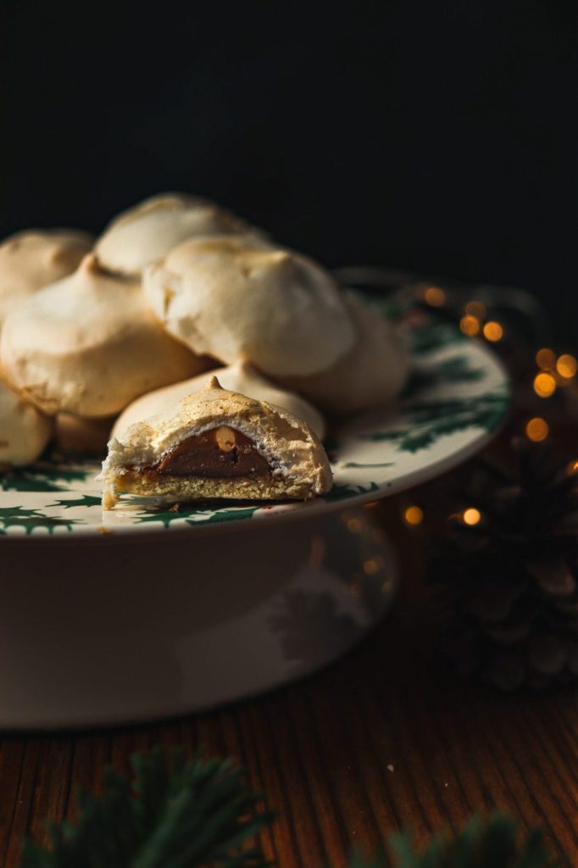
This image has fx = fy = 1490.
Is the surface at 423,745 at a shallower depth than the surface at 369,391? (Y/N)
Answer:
Y
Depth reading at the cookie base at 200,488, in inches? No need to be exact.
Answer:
roughly 14 inches
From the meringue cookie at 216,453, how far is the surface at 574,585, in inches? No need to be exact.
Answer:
roughly 4 inches
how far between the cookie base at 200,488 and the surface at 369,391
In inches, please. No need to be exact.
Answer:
roughly 4 inches
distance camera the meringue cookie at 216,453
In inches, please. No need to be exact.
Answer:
roughly 14 inches
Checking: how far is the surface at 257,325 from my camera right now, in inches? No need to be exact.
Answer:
roughly 16 inches
